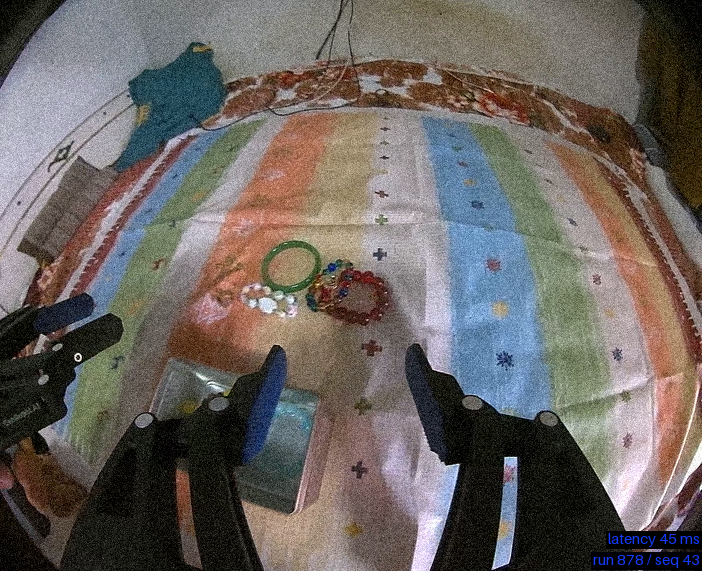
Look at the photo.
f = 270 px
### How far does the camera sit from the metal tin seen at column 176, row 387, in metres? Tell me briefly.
Roughly 0.192 m from the viewpoint.

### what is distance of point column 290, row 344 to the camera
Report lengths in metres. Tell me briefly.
It's about 0.263 m away.

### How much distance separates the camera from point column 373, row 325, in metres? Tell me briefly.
Depth: 0.266 m.

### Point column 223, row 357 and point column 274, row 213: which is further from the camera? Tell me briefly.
point column 274, row 213

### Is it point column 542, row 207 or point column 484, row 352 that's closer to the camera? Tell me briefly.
That's point column 484, row 352.

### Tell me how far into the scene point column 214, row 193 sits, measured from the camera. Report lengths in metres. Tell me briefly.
I'd estimate 0.415 m.

